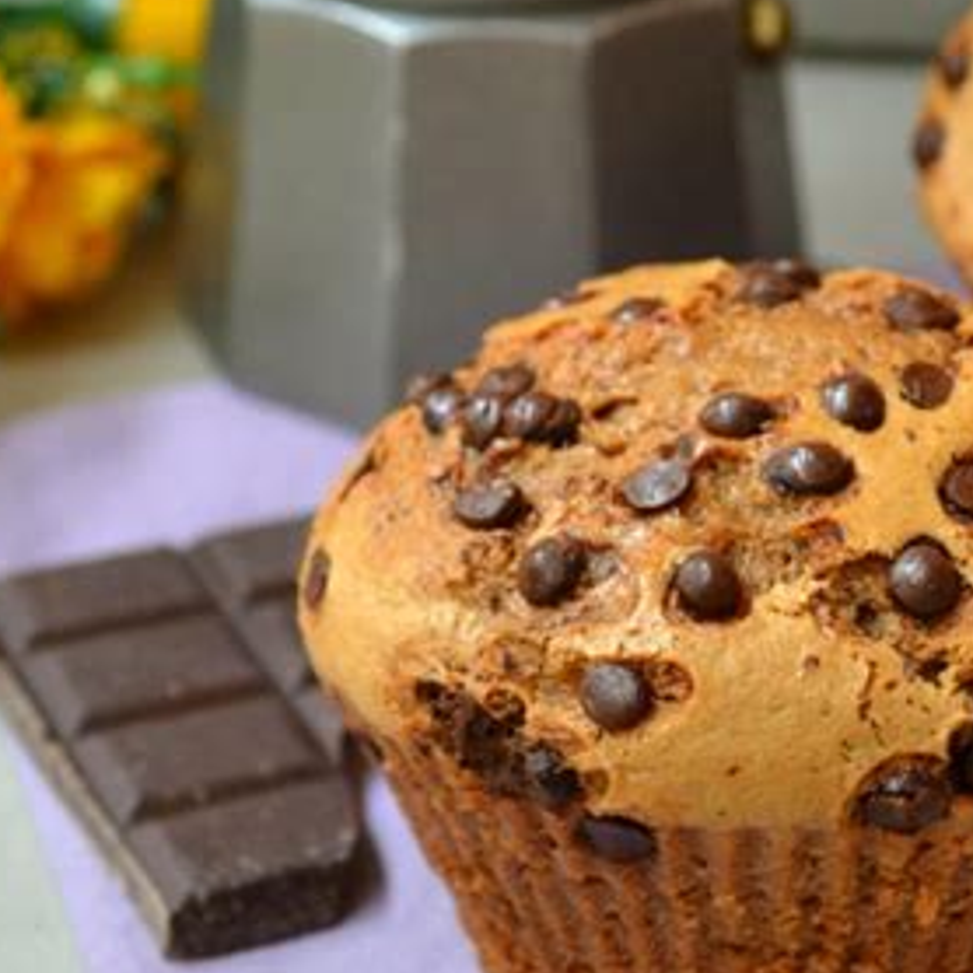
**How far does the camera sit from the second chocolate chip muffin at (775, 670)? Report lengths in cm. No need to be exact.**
Estimated at 50 cm.

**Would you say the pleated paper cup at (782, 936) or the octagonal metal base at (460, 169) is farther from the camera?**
The farther one is the octagonal metal base.

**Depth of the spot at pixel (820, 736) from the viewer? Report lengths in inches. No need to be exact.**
Its depth is about 20 in.

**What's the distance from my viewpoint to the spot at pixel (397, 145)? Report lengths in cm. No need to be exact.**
Close to 64 cm.

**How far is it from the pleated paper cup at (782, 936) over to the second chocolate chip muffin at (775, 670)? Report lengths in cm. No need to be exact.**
It comes to 3 cm.

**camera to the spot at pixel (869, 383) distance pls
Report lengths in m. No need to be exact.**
Estimated at 0.52 m.

